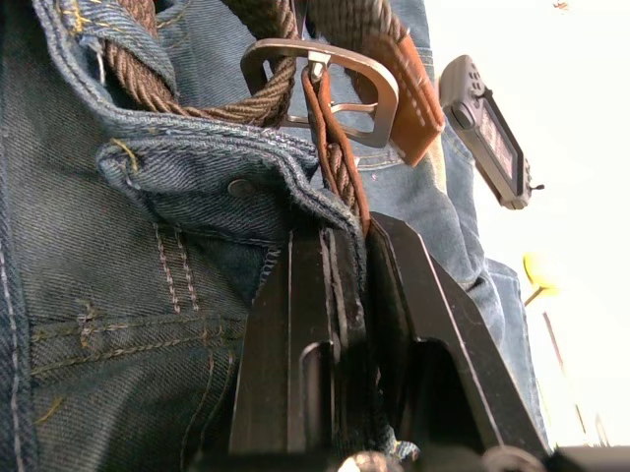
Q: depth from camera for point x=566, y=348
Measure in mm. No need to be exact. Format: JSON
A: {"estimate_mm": 452}
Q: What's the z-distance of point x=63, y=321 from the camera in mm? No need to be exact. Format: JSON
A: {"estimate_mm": 90}
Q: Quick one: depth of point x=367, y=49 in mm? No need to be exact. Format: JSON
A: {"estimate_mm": 101}
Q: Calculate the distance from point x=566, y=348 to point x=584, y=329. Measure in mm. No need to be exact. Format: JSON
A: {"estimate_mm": 120}
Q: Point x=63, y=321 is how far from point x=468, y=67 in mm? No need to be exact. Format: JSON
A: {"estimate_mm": 480}
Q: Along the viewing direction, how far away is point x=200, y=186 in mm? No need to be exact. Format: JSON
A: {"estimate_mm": 82}
